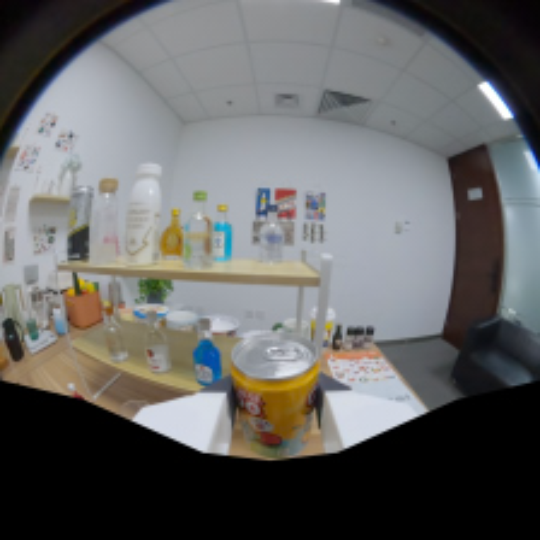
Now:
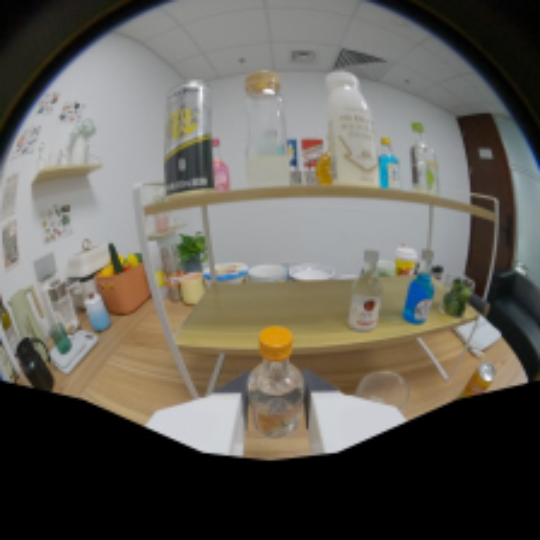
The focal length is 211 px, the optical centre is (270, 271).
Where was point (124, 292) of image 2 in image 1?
[80, 311]
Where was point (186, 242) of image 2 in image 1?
[151, 278]
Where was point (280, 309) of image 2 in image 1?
[131, 343]
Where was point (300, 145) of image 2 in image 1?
[273, 195]
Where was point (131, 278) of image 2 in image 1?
[86, 301]
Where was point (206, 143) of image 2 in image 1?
[81, 231]
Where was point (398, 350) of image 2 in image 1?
hidden
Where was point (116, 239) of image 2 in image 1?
hidden
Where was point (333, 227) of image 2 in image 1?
hidden
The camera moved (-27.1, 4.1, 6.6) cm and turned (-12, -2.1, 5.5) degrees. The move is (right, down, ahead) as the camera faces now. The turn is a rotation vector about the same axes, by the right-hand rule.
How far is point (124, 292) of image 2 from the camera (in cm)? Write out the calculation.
In image 1: (80, 311)
Lens distortion: too large to triangulate
Estimated depth ≈ 57.2 cm
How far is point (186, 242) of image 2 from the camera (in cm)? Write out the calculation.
In image 1: (151, 278)
Lens distortion: too large to triangulate
Estimated depth ≈ 136.5 cm
